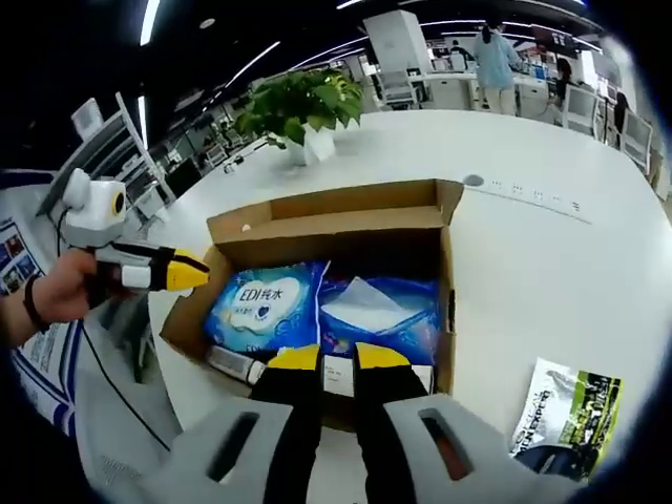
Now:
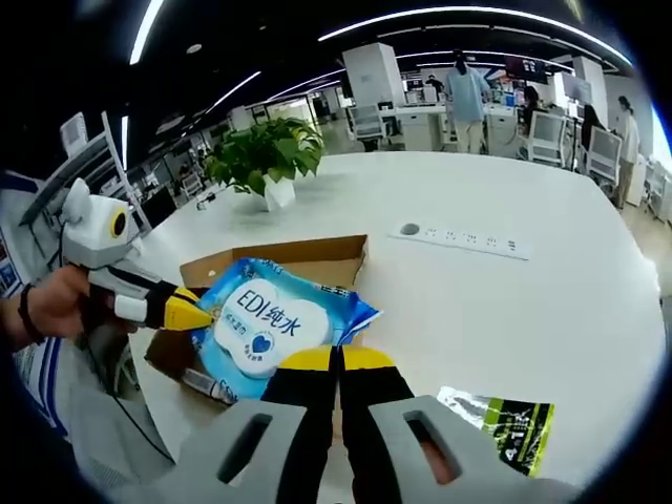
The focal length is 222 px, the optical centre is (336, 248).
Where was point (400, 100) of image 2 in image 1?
[427, 67]
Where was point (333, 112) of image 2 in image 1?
[357, 81]
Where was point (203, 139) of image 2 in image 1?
[225, 112]
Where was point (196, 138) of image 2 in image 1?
[218, 111]
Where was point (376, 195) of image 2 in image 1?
[427, 147]
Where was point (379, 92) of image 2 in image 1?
[405, 59]
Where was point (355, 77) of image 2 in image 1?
[379, 43]
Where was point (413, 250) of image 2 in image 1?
[482, 201]
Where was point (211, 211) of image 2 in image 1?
[239, 173]
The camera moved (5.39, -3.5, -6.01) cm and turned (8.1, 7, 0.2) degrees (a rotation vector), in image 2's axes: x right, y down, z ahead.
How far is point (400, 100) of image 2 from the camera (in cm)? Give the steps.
In image 1: (427, 67)
Lens distortion: too large to triangulate
Depth: about 419.5 cm
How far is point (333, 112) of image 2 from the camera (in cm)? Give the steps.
In image 1: (357, 81)
Lens distortion: too large to triangulate
Depth: about 515.5 cm
